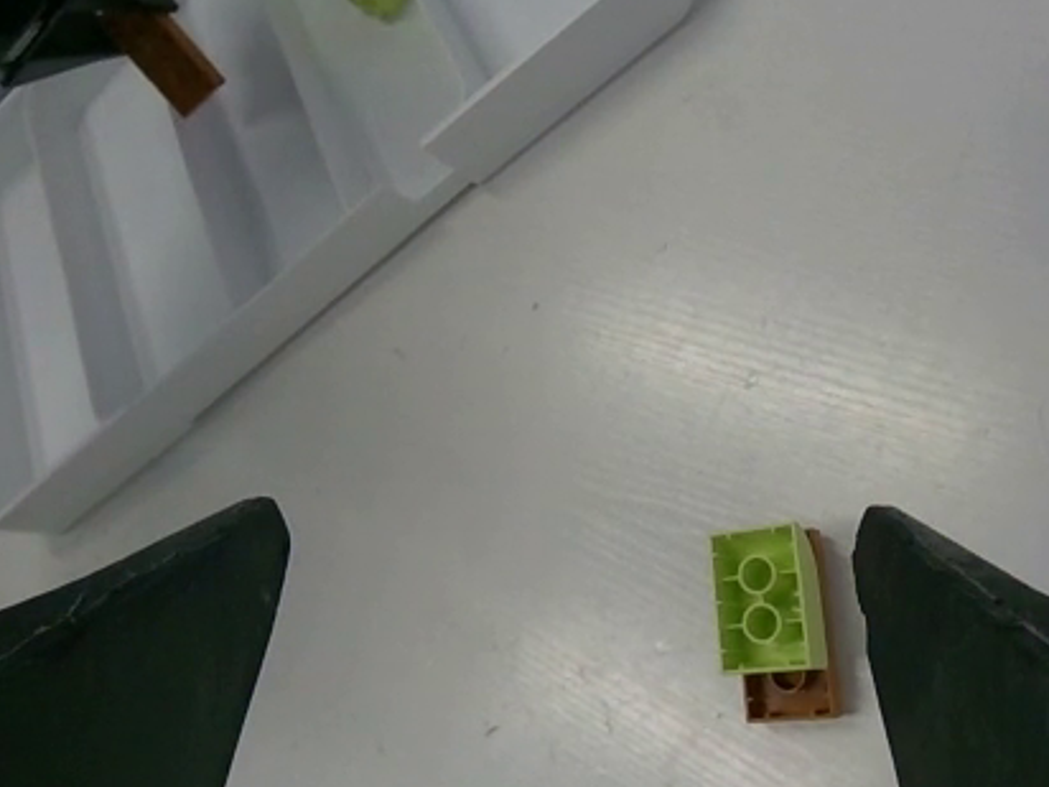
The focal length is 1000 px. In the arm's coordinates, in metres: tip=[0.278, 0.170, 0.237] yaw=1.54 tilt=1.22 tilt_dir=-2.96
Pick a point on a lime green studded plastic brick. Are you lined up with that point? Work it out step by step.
Lime green studded plastic brick: pixel (770, 604)
Going straight down, the gripper lands at: (922, 623)
Gap right in the image ≈ -0.041 m
Gap up in the image ≈ 0.006 m
Image right, in the arm's axes = (cos(yaw), sin(yaw)) = (cos(1.54), sin(1.54)) = (0.031, 1.000)
Image up, in the arm's axes = (-sin(yaw), cos(yaw)) = (-1.000, 0.031)
Move = gap right × image right + gap up × image up = -0.041 × (0.031, 1.000) + 0.006 × (-1.000, 0.031) = (-0.007, -0.041) m
Goal = tip + move = (0.278, 0.170) + (-0.007, -0.041) = (0.271, 0.129) m
Length of the move = √((-0.007)² + (-0.041)²) = 0.042 m
Lined up (within 0.02 m)? 0.042 ≥ 0.02, so no
